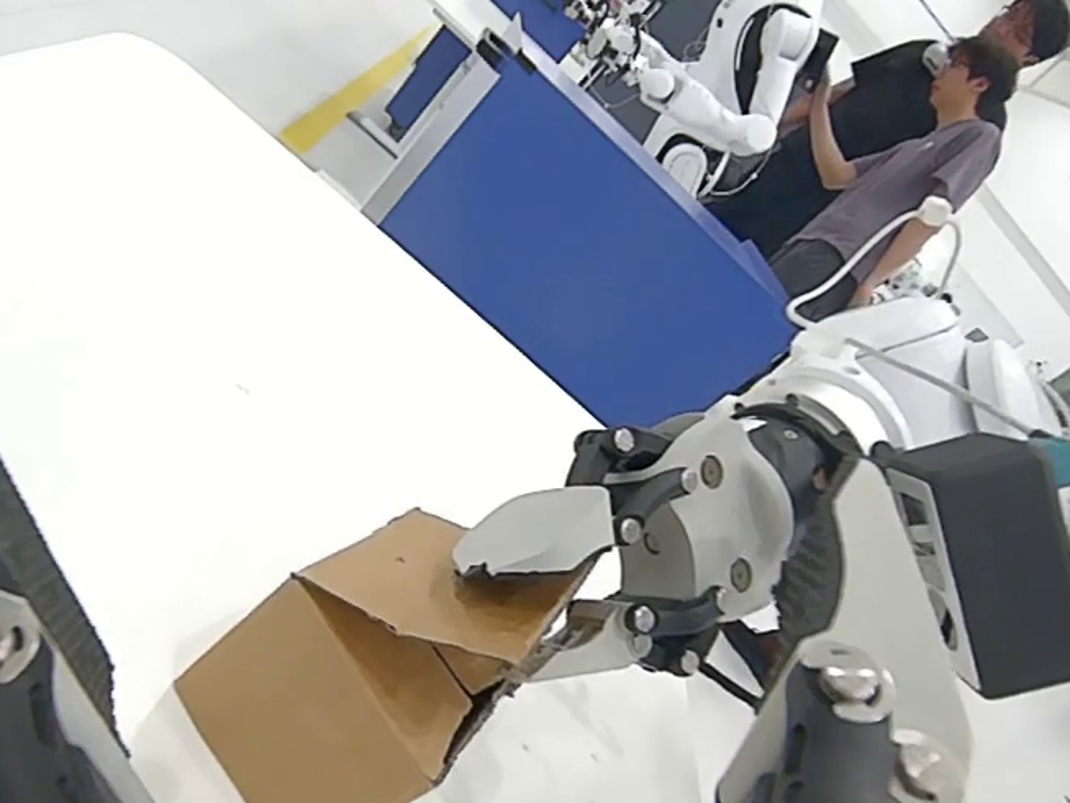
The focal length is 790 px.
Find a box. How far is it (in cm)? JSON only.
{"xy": [349, 689], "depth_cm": 25.0}
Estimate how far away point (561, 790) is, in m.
0.39
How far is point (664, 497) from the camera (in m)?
0.26
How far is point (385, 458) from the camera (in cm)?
47.2
